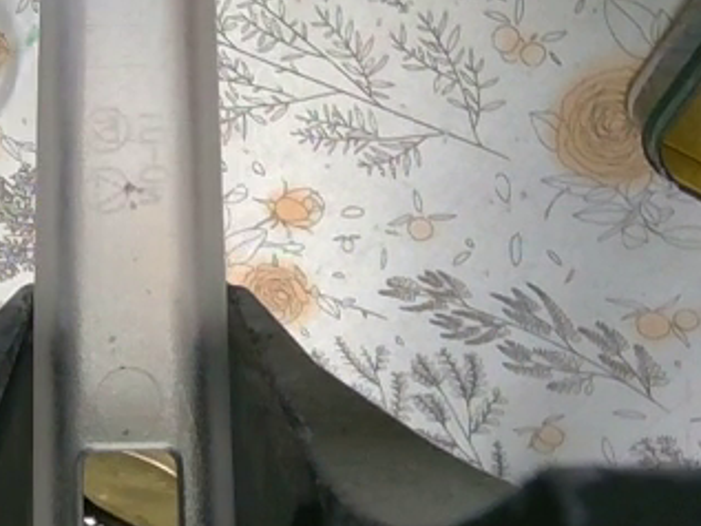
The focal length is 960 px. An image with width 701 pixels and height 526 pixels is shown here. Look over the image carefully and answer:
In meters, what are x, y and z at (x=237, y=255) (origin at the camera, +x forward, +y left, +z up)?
(0.391, 0.046, 0.003)

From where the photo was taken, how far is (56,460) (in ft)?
0.375

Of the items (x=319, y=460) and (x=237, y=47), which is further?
(x=237, y=47)

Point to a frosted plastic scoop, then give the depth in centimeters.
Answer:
(133, 151), 11.8 centimeters

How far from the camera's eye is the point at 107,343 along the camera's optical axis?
0.385 ft

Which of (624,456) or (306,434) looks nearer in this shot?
(306,434)

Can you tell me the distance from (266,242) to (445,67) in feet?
0.320

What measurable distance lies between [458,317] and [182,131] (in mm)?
281

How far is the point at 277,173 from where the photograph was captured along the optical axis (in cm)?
37.4

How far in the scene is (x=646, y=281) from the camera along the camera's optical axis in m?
0.377

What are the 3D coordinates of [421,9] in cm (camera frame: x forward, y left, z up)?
(34.3, -2.4, 8.9)

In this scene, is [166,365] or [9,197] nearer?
[166,365]

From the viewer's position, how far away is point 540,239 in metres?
0.374

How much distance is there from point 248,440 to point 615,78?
0.290 meters

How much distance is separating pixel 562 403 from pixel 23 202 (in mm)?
232

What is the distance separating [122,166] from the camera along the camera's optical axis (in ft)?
0.386

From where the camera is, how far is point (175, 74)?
0.391 feet

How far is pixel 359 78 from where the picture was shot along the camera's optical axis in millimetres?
355
